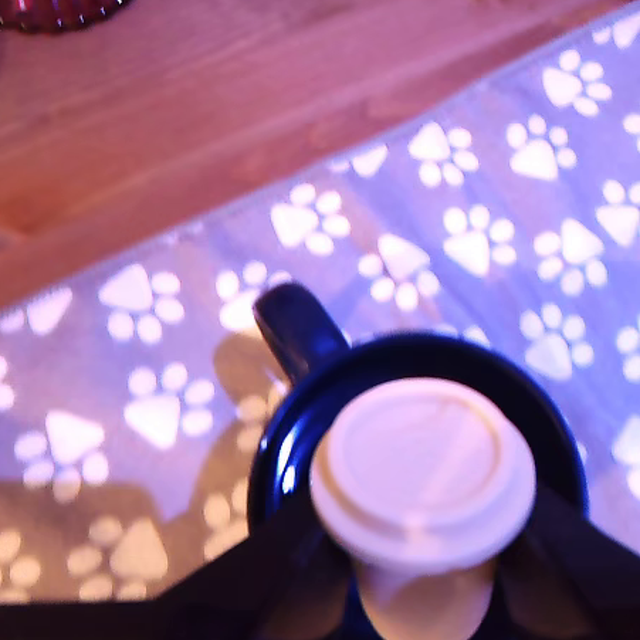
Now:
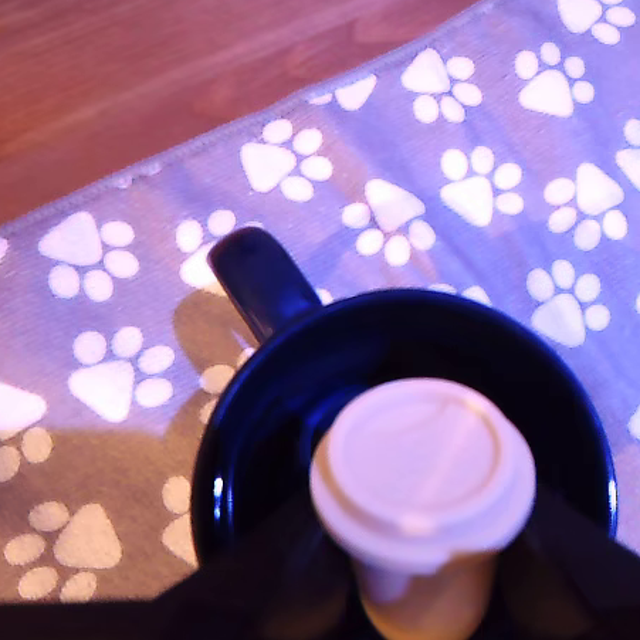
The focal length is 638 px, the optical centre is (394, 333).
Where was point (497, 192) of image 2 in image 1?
[493, 244]
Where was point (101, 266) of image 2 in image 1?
[152, 311]
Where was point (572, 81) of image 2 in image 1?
[556, 148]
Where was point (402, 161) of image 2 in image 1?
[410, 219]
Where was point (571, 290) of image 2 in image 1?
[558, 329]
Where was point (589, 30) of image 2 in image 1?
[571, 104]
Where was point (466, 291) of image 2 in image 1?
[467, 331]
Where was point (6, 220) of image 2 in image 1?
[70, 272]
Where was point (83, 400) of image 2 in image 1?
[136, 429]
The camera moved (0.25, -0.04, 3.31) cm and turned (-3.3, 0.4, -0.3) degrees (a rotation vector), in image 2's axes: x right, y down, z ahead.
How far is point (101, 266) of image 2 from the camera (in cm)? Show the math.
Match in image 1: (152, 311)
Lens distortion: small
Corrected for the turn = (152, 311) rotated by (3.3, -0.4, 0.3) degrees = (146, 273)
Disparity in x = 146 - 101 = 45 px
Pixels from centre = 146 - 394 = -248 px
Depth = (focal length · move right - pixels from centre · move ahead) / disparity = (638 · 0.25 - (-248) · 3.31) / 45 = (159.5 - (-820.88)) / 45 = 980.38 / 45 = 21.8 cm
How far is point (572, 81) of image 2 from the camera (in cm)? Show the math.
Match in image 1: (556, 148)
Lens distortion: small
Corrected for the turn = (556, 148) rotated by (3.3, -0.4, 0.3) degrees = (555, 109)
Disparity in y = 109 - 81 = 28 px
Pixels from centre = 109 - 333 = -224 px
Depth = (focal length · move down - pixels from centre · move ahead) / disparity = (638 · (-0.04) - (-224) · 3.31) / 28 = (-25.52 - (-741.44)) / 28 = 715.92 / 28 = 25.6 cm
